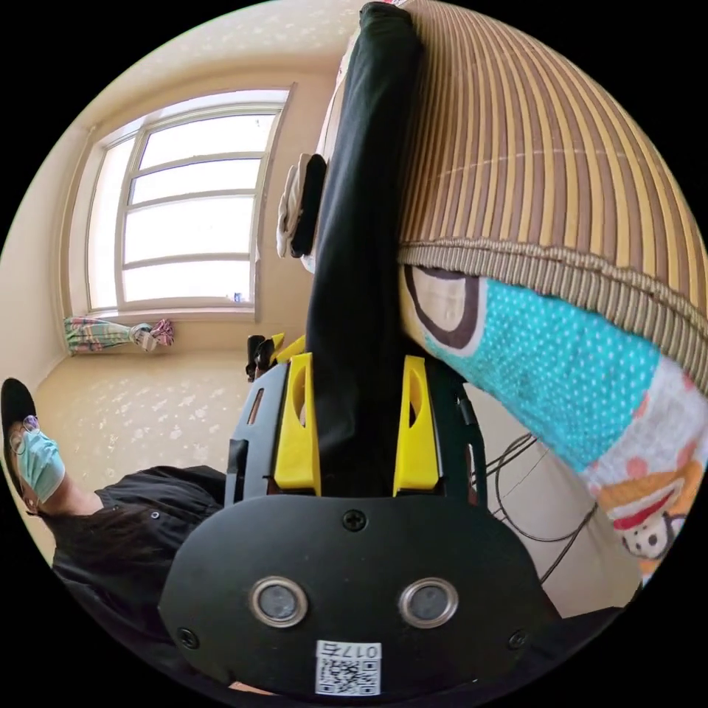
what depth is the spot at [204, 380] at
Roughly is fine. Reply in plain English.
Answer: The depth of the spot at [204, 380] is 114 cm.
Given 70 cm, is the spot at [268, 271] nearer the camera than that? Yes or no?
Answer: no
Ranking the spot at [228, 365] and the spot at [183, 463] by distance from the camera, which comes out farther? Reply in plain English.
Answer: Of the spot at [228, 365] and the spot at [183, 463], the one sitting further away is the spot at [228, 365].
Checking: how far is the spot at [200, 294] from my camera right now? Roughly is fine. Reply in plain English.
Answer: Along the camera's viewing axis, the spot at [200, 294] is 135 cm out.
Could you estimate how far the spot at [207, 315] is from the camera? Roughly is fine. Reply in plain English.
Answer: The distance from the camera to the spot at [207, 315] is 131 cm.
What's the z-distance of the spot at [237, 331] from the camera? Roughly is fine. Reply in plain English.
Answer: In this image, the depth of the spot at [237, 331] is roughly 145 cm.
